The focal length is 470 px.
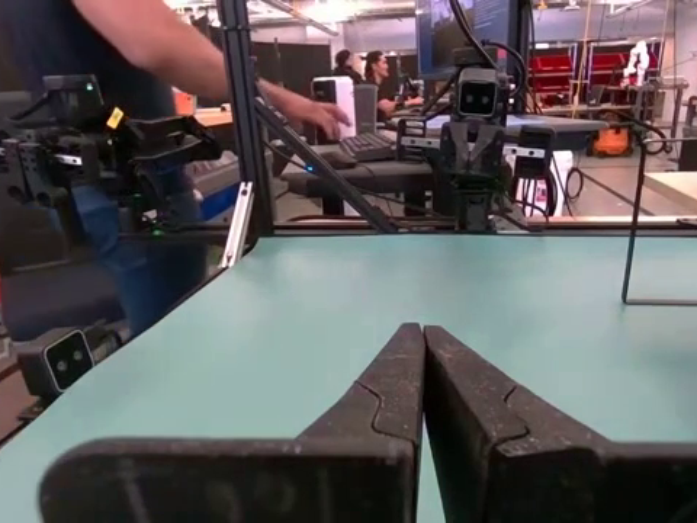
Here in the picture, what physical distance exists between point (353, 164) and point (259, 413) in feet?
2.890

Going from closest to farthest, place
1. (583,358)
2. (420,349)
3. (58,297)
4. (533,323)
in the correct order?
(420,349) < (583,358) < (533,323) < (58,297)

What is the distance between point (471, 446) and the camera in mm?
65

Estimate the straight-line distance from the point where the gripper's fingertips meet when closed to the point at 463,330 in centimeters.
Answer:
40.7

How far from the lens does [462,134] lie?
0.574 m

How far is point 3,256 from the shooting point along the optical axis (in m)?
1.879

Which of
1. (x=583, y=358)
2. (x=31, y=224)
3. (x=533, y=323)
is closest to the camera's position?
(x=583, y=358)

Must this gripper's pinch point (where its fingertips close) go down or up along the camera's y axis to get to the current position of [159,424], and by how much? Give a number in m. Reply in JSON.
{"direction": "down", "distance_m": 0.114}

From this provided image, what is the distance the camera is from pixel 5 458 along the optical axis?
14.42 inches

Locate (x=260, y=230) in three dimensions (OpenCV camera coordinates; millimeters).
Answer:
(-156, -56, 856)

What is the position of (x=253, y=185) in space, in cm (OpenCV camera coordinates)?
(-16.1, -13.0, 81.9)

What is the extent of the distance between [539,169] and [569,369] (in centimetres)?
27.8

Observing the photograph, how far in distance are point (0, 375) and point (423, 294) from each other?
241.6cm

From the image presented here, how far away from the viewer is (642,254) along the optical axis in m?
0.666

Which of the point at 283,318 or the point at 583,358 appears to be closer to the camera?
the point at 583,358

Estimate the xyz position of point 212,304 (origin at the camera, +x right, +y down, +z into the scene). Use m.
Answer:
(-0.171, 0.055, 0.610)

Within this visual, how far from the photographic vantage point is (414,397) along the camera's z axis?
0.069 metres

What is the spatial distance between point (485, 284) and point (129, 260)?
72.8 centimetres

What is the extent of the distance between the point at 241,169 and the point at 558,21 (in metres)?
4.814

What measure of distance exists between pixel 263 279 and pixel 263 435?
33.6 cm

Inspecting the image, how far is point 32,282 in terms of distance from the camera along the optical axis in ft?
5.842

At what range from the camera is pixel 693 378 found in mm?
390

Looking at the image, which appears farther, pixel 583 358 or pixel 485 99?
pixel 485 99

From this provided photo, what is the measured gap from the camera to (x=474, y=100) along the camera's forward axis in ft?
1.934

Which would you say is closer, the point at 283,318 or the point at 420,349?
the point at 420,349

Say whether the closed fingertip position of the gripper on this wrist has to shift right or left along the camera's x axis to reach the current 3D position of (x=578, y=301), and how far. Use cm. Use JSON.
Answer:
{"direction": "right", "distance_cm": 25.5}

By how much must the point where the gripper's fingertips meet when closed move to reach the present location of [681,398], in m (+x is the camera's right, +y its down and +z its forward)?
(0.257, 0.094, 0.259)
